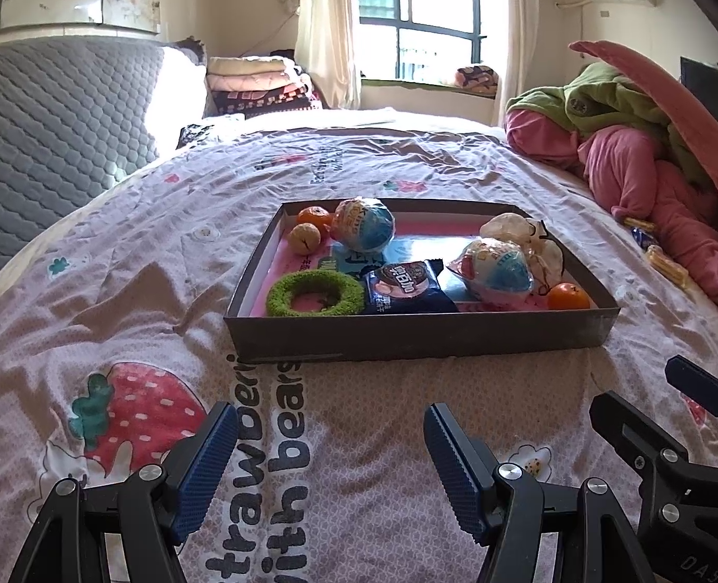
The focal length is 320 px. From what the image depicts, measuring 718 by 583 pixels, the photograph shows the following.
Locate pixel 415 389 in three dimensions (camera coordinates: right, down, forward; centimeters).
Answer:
(3.4, 5.8, 18.5)

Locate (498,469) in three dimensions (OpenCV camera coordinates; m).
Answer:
(0.039, 0.046, 0.071)

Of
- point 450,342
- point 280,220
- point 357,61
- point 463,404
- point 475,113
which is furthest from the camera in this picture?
point 475,113

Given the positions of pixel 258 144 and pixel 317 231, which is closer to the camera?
pixel 317 231

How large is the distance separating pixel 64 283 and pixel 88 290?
0.06 metres

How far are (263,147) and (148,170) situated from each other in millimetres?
302

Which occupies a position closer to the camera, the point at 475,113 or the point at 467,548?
the point at 467,548

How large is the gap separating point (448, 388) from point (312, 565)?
12.7cm

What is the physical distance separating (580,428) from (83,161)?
3.360 ft

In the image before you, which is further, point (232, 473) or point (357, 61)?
point (357, 61)

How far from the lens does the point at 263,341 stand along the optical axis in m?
0.20

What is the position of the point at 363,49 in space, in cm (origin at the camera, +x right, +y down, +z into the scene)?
(10.6, -254.3, 266.0)

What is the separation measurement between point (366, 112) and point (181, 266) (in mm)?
1474

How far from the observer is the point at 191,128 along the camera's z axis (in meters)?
1.09

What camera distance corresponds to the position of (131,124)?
756 millimetres

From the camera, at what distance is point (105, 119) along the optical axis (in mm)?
621

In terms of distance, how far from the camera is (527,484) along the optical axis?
0.209 ft

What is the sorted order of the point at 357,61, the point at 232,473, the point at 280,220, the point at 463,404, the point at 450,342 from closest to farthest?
the point at 232,473 < the point at 463,404 < the point at 450,342 < the point at 280,220 < the point at 357,61

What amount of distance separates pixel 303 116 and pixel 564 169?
104.0cm

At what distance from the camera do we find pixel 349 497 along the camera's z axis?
13.3cm

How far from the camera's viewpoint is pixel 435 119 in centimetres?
133.7

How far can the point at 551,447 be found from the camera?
151mm

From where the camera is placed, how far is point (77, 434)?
13.5cm
